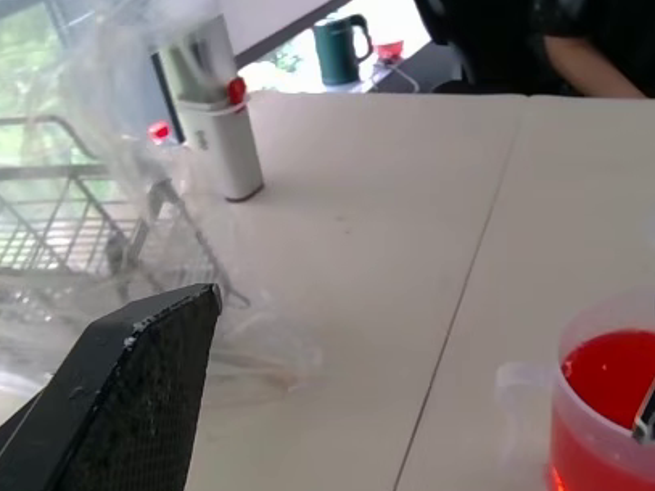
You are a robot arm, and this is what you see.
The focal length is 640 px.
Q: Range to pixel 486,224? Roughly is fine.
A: Pixel 486,224 appears at a camera distance of 532 mm.
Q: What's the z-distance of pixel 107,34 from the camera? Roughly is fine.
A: Looking through the camera, pixel 107,34 is about 330 mm away.
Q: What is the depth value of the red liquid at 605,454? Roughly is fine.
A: Along the camera's viewing axis, the red liquid at 605,454 is 239 mm out.
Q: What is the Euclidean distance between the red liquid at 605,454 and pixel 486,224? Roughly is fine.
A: A string stretched from the red liquid at 605,454 to pixel 486,224 would measure 310 mm.
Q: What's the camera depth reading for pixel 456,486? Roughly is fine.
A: The distance between the lens and pixel 456,486 is 334 mm.
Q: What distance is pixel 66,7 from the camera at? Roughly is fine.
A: The camera sees pixel 66,7 at a depth of 324 mm.
